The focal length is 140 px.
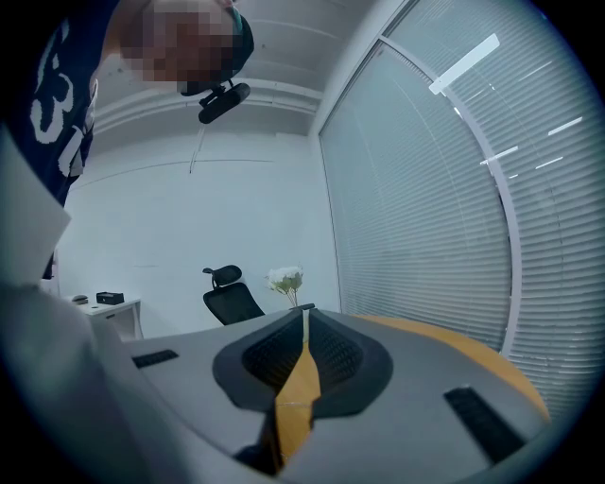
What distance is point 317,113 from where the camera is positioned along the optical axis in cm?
135.2

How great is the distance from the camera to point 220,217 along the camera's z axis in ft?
4.017

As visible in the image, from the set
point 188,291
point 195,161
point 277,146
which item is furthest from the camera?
point 277,146

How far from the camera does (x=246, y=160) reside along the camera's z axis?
138.6 cm

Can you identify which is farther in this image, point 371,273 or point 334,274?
point 334,274

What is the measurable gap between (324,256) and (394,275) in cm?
76.5

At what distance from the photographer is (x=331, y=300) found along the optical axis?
1266 mm

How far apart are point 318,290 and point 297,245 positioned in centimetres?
50.1

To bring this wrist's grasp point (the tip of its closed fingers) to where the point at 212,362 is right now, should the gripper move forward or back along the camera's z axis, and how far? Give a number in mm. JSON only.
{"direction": "back", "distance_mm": 63}

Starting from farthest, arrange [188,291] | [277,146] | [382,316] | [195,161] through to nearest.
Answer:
[277,146], [195,161], [188,291], [382,316]

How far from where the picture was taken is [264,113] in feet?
5.118

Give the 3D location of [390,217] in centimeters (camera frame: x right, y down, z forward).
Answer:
(45.0, -12.0, 67.6)

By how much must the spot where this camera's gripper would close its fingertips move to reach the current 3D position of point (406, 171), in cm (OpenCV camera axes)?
(48.7, -38.2, 44.9)

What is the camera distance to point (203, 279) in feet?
3.597

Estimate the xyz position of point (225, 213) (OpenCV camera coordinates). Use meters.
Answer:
(-0.748, -0.263, 1.243)

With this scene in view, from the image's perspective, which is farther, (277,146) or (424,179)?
(277,146)

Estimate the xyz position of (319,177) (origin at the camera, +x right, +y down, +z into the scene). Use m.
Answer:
(0.160, -0.660, 1.405)

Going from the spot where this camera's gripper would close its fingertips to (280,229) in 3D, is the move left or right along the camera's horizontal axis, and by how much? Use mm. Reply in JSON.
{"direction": "left", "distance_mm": 229}

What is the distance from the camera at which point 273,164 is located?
147.1 cm

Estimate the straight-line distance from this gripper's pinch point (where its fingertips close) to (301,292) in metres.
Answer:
1.307

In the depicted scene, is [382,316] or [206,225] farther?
[206,225]

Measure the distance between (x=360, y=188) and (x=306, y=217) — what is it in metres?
0.700

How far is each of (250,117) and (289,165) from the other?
95.4 cm

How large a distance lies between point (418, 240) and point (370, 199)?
0.387 meters

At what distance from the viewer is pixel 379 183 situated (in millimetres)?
726

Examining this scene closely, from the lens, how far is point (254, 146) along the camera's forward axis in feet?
4.735

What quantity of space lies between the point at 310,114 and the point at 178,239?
6.900 ft
